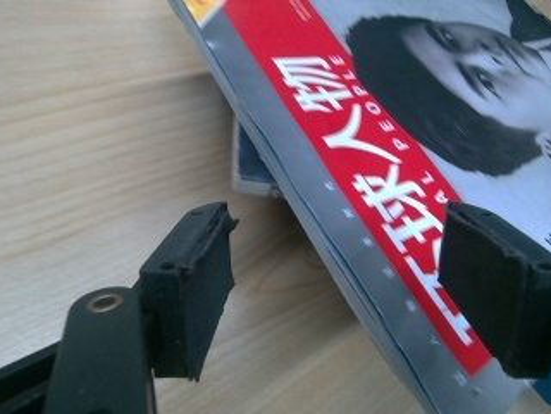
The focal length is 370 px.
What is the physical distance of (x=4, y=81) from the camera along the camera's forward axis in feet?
0.594

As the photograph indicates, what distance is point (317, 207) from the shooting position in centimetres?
11.7

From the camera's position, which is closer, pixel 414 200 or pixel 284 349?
pixel 414 200

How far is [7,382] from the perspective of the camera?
6.1 cm

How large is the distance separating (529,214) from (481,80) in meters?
0.081

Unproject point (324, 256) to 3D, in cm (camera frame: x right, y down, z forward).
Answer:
(1.5, 1.5, 11.2)

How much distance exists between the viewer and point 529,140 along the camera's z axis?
0.567ft

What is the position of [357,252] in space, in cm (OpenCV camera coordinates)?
(2.5, 1.4, 11.2)

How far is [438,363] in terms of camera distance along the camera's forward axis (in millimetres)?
101

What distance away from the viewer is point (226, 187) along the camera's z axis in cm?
18.5

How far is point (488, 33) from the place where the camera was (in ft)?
0.715

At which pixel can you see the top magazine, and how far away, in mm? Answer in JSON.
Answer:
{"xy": [414, 173], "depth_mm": 138}

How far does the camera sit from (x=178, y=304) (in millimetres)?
68

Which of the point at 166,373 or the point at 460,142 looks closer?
the point at 166,373

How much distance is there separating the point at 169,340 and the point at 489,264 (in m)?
0.065

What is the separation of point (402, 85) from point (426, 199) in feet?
0.204

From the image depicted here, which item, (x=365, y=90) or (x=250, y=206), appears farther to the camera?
(x=250, y=206)

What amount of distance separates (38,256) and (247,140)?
92mm
